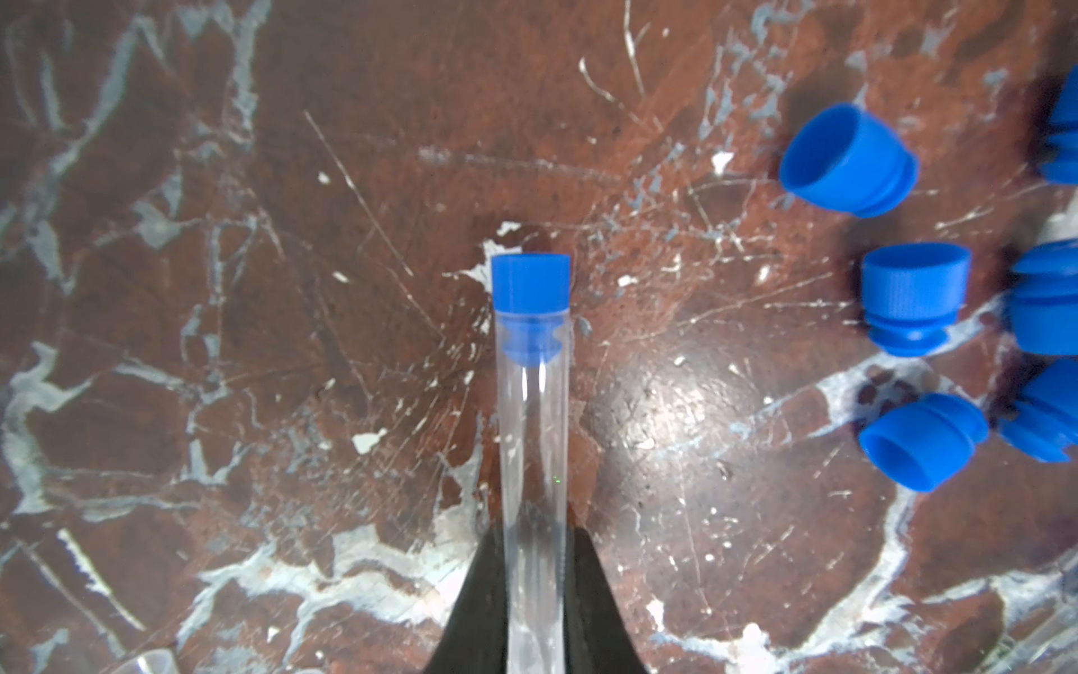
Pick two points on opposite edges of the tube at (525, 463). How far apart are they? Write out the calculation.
Physical span ≈ 1.6 cm
Endpoints: (501, 464), (566, 463)
Span in pixels = sqrt((566 - 501)^2 + (464 - 463)^2) = 65 px
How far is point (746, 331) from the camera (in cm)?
8.8
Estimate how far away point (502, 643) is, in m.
0.07
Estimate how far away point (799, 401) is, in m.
0.09
